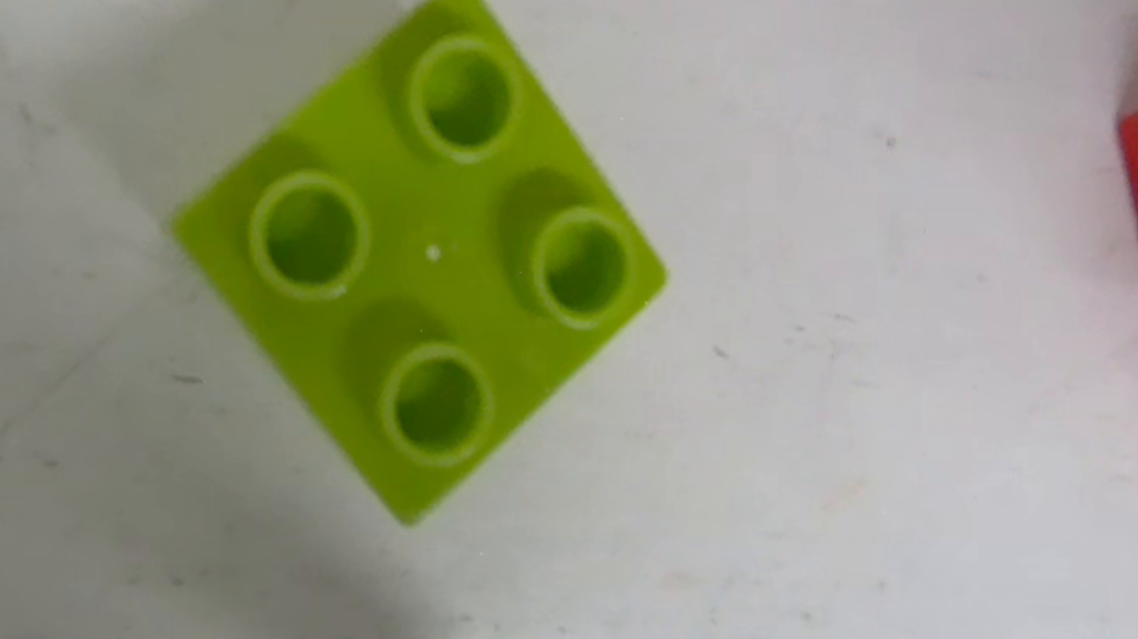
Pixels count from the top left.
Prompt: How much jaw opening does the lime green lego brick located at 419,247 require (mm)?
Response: 31 mm

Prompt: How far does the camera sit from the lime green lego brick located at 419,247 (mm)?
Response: The camera is 86 mm from the lime green lego brick located at 419,247.

